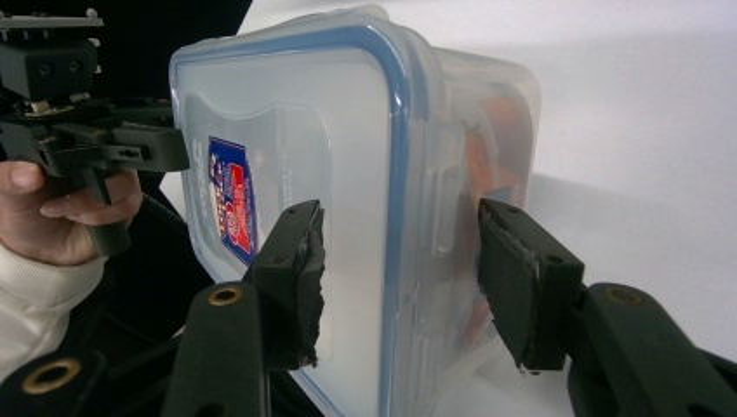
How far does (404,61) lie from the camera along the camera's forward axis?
76 millimetres

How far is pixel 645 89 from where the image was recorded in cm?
15.3

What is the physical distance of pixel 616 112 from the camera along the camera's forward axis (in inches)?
6.22

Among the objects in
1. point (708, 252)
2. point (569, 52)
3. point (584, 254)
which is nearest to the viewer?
point (708, 252)

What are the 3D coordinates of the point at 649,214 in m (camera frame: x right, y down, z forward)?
(0.105, 0.002, 0.141)

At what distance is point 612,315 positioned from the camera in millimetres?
62

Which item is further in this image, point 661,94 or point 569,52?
point 569,52

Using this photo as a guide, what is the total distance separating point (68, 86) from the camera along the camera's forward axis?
246mm

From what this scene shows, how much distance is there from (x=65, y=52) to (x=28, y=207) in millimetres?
108

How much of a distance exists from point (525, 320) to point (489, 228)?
0.02 m

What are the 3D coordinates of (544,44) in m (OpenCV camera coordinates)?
(0.089, -0.082, 0.189)

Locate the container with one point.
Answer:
(331, 131)

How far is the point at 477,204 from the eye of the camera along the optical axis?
3.83 inches

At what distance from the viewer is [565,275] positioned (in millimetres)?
69

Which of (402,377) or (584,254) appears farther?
(584,254)

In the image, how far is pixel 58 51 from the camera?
23.6cm

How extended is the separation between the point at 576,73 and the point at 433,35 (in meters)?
0.10

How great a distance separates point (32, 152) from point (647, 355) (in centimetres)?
29.3
